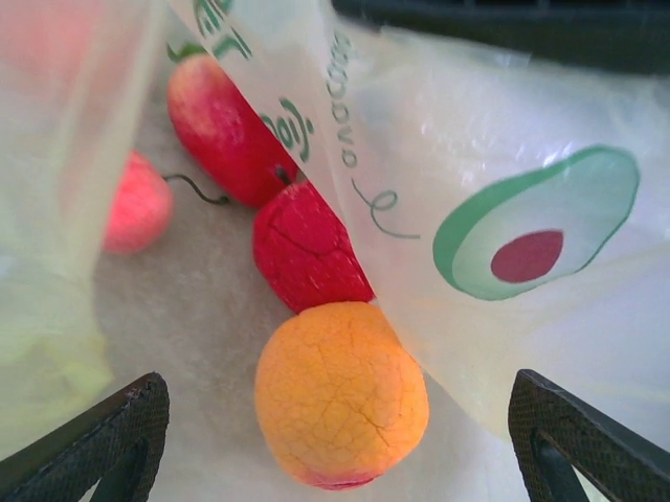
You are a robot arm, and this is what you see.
Give the end-effector-frame move to the cracked yellow-orange fruit, all three parts.
Right: 0.1 in, down: 1.1 in, forward: 1.0 in
